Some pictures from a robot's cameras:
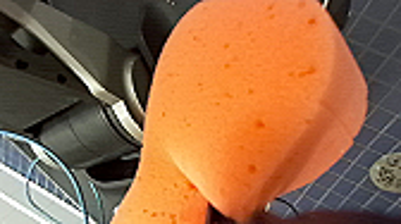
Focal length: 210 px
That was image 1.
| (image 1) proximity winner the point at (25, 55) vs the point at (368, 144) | the point at (25, 55) |
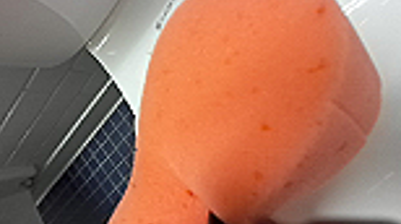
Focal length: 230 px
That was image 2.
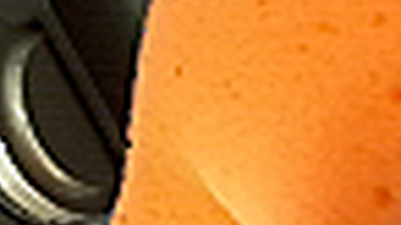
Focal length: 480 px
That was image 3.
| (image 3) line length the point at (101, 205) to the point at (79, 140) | 4.0 cm |
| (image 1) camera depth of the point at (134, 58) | 23.2 cm |
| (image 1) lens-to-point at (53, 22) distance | 18.2 cm |
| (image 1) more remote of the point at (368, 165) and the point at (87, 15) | the point at (368, 165) |
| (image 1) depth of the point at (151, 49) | 24.6 cm |
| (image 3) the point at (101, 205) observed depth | 28.6 cm |
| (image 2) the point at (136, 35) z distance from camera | 28.4 cm |
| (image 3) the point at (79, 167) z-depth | 27.5 cm |
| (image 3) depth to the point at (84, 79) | 28.6 cm |
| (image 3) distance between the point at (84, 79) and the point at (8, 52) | 4.3 cm |
